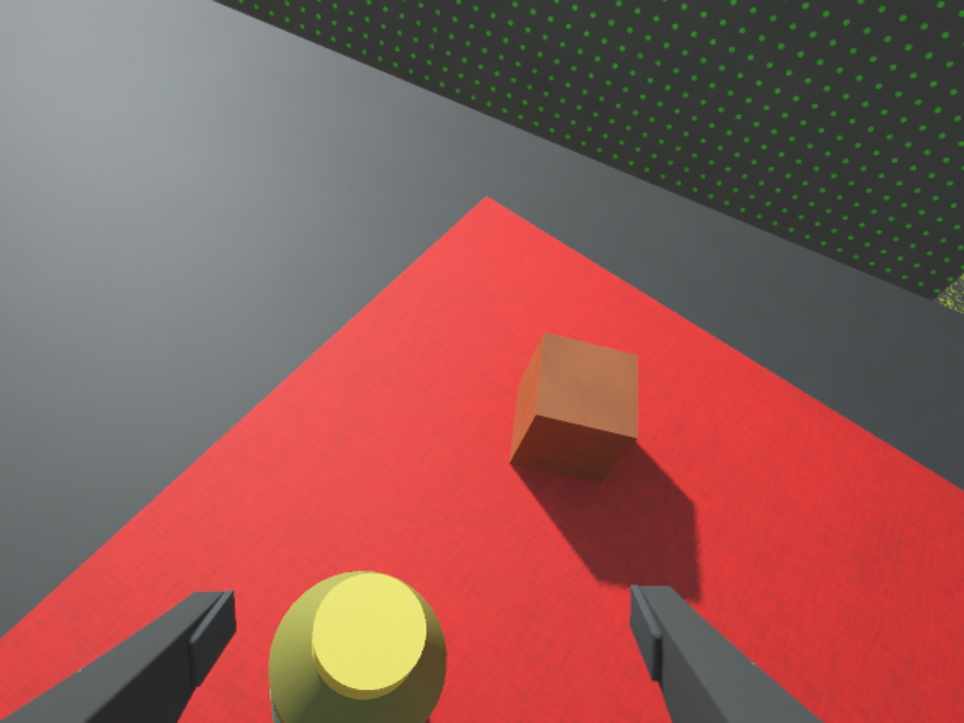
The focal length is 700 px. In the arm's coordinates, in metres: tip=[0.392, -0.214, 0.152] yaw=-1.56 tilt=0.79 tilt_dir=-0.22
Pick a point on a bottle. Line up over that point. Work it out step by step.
Bottle: pixel (357, 654)
Going straight down, the gripper lands at: (392, 678)
Error right in the image ≈ -0.009 m
Error up in the image ≈ 0.005 m
Image right, in the arm's axes = (cos(yaw), sin(yaw)) = (cos(-1.56), sin(-1.56)) = (0.011, -1.000)
Image up, in the arm's axes = (-sin(yaw), cos(yaw)) = (1.000, 0.011)
Move = error right × image right + error up × image up = -0.009 × (0.011, -1.000) + 0.005 × (1.000, 0.011) = (0.005, 0.009) m
Target = tip + move = (0.392, -0.214) + (0.005, 0.009) = (0.397, -0.205) m
Distance to move = √(0.005² + 0.009²) = 0.010 m
Already lined up (within 0.02 m)? 0.010 < 0.02, so yes
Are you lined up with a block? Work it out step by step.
Block: pixel (576, 408)
Going straight down, the gripper lands at: (392, 678)
Error right in the image ≈ 0.082 m
Error up in the image ≈ 0.129 m
Image right, in the arm's axes = (cos(yaw), sin(yaw)) = (cos(-1.56), sin(-1.56)) = (0.011, -1.000)
Image up, in the arm's axes = (-sin(yaw), cos(yaw)) = (1.000, 0.011)
Move = error right × image right + error up × image up = 0.082 × (0.011, -1.000) + 0.129 × (1.000, 0.011) = (0.130, -0.081) m
Target = tip + move = (0.392, -0.214) + (0.130, -0.081) = (0.522, -0.295) m
Distance to move = √(0.130² + (-0.081)²) = 0.153 m
Lined up (within 0.02 m)? 0.153 ≥ 0.02, so no
